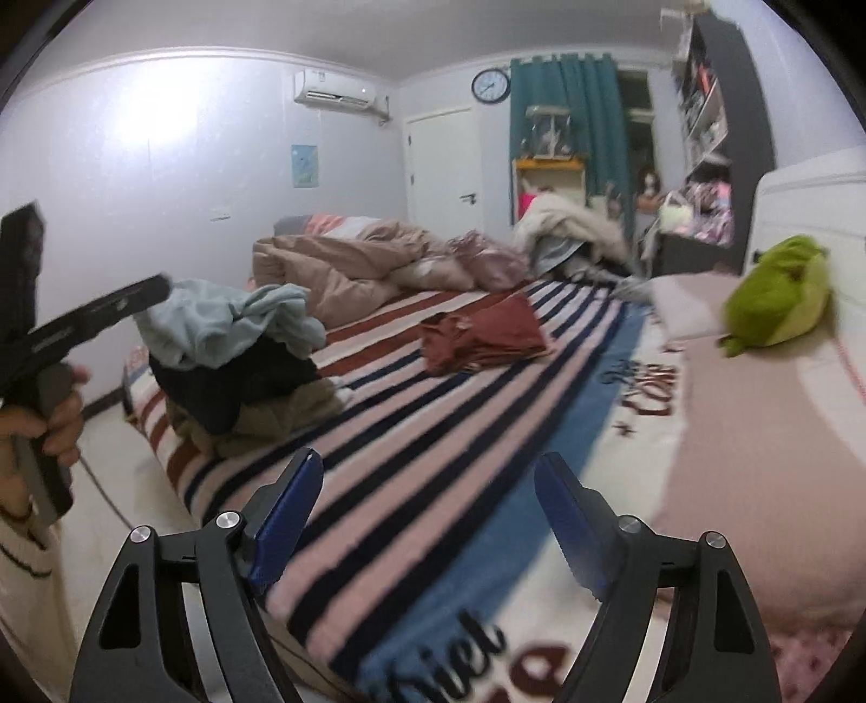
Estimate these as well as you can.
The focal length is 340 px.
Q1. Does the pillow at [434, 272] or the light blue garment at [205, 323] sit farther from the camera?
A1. It's the pillow.

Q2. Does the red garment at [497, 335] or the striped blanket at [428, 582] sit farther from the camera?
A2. It's the red garment.

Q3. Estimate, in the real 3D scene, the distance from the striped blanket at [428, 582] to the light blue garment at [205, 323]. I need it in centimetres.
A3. Around 36.4 cm.

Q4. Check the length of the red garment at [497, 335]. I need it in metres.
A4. 0.251 m, roughly.

